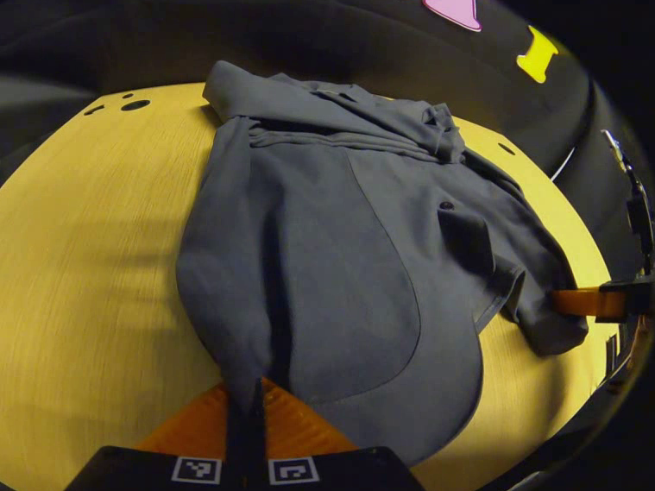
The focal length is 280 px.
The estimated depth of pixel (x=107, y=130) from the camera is 11.0 inches.
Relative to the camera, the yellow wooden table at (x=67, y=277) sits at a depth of 5.1 inches.
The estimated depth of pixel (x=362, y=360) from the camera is 5.8 inches.
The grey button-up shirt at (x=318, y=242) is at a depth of 7.7 inches.
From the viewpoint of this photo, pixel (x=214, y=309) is 5.5 inches away.
